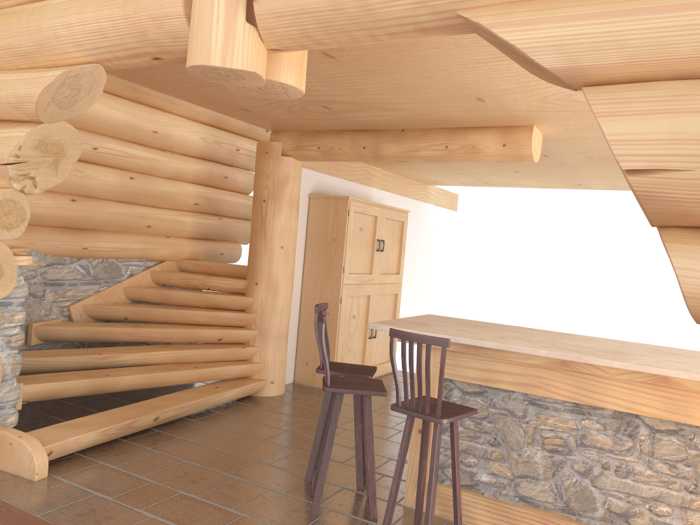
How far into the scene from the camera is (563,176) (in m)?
8.55

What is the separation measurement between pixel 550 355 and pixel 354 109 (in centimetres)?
295

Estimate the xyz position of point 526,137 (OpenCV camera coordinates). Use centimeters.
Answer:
(162, -115, 555)

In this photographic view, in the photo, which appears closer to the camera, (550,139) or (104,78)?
(104,78)

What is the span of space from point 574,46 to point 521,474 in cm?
277

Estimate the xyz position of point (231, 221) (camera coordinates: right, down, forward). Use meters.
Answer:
(-1.62, -0.56, 8.26)

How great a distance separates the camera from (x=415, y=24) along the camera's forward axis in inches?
103

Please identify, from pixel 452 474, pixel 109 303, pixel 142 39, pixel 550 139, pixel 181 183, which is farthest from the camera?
pixel 181 183

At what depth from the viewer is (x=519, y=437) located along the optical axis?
12.9ft

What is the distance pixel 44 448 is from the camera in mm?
4241

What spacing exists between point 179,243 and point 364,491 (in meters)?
4.17

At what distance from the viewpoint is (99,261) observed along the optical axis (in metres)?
6.59

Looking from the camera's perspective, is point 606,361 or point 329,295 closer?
point 606,361

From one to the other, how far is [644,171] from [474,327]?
269 cm

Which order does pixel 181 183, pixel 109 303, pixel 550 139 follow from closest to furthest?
pixel 550 139 → pixel 109 303 → pixel 181 183

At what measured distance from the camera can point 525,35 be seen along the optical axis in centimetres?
230

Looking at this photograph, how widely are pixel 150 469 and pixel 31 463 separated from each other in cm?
81

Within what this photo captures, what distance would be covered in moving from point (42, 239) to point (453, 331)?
13.6 feet

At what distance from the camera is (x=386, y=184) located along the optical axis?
9.59m

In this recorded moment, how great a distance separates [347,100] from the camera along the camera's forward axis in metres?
5.22

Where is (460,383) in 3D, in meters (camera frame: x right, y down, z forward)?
(0.75, 0.83, 4.13)

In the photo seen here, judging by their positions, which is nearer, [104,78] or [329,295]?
[104,78]

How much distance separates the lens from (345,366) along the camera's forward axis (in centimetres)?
470
